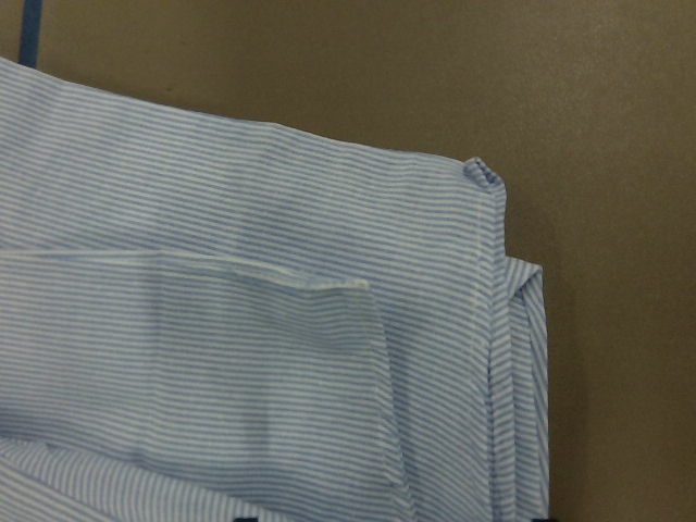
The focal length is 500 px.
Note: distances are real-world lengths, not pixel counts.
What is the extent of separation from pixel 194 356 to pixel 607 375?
0.149 m

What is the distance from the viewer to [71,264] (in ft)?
0.643

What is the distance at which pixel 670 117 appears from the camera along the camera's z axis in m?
0.179

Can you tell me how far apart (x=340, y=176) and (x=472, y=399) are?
0.091 m

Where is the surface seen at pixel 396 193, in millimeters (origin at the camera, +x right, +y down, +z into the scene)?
(17, -24, 183)

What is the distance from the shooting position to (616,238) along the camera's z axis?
0.180 meters

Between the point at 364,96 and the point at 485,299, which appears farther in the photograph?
the point at 364,96

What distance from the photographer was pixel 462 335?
0.172 m

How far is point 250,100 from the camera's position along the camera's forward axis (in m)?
0.208

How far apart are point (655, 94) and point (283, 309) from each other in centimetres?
15.4

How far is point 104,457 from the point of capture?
0.646 ft

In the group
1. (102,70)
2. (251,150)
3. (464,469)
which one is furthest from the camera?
(102,70)

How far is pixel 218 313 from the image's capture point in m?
0.185

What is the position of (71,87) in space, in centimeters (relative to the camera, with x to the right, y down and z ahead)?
(-11.5, -7.1, 20.8)

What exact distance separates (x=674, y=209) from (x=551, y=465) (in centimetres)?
10.1

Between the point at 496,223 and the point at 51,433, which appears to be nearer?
the point at 496,223

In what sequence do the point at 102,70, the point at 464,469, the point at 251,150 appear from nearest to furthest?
1. the point at 464,469
2. the point at 251,150
3. the point at 102,70

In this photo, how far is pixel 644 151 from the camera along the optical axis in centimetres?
18.0

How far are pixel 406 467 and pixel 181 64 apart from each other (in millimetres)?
186

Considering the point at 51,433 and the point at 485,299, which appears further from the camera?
the point at 51,433

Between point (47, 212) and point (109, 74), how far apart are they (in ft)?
0.222

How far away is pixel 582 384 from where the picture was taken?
0.179 m

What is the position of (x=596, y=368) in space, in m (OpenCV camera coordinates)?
(0.088, 0.039, 0.178)
